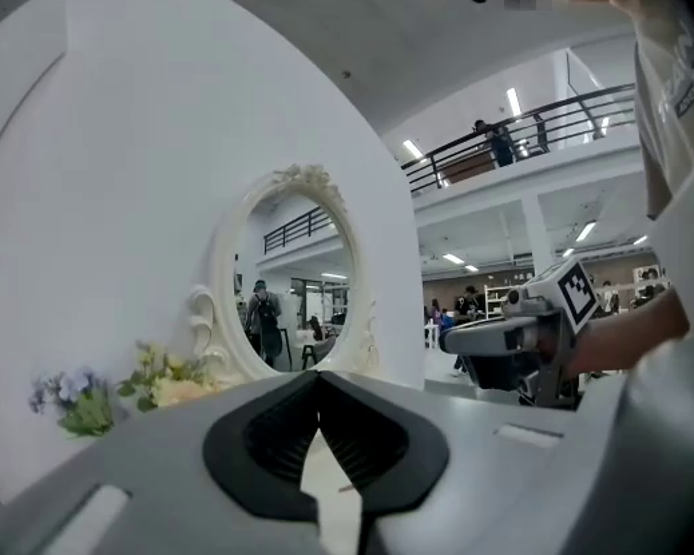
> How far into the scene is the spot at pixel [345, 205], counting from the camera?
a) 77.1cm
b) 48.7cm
a
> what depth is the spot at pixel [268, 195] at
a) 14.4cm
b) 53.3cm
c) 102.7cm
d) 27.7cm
b
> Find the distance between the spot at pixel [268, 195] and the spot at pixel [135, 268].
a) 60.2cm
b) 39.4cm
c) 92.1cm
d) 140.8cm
b
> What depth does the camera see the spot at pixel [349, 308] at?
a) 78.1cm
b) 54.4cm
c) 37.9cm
a
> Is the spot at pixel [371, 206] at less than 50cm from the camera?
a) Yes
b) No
b
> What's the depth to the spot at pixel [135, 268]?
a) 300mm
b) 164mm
a
